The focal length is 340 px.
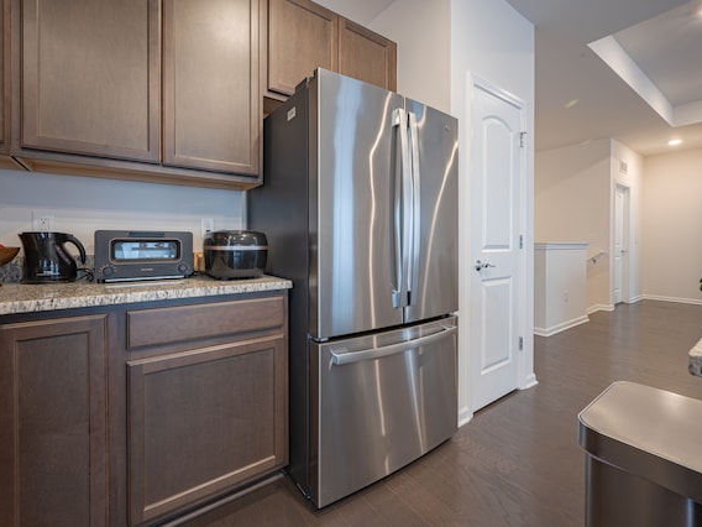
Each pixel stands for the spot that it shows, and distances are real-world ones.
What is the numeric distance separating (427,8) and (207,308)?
2220 millimetres

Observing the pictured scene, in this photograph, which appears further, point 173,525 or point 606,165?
point 606,165

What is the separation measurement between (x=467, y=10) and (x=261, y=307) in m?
2.19

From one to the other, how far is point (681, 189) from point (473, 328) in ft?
22.9

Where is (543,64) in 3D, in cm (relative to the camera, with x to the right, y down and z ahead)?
(186, -193, 334)

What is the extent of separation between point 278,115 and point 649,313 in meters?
6.50

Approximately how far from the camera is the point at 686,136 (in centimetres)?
562

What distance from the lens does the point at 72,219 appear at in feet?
5.41

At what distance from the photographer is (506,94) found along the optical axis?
2.43 metres

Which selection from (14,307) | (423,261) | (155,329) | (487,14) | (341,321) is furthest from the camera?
(487,14)

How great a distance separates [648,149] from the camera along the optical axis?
21.0 feet

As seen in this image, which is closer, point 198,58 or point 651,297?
point 198,58

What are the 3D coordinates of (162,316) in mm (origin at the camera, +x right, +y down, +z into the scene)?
(-712, 198, 1257)

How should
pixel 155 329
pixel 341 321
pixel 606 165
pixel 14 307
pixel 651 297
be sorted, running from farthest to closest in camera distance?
pixel 651 297 > pixel 606 165 > pixel 341 321 > pixel 155 329 > pixel 14 307

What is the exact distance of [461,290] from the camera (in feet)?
7.04

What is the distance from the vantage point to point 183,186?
194 centimetres

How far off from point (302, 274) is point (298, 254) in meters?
0.10

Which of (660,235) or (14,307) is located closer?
(14,307)

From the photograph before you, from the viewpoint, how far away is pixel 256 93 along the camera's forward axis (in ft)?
5.79

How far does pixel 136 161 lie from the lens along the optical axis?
1514 mm

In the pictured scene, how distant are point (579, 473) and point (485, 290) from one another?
3.50ft

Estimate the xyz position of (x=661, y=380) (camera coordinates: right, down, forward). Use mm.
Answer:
(2482, 935, 2780)

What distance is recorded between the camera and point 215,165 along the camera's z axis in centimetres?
168
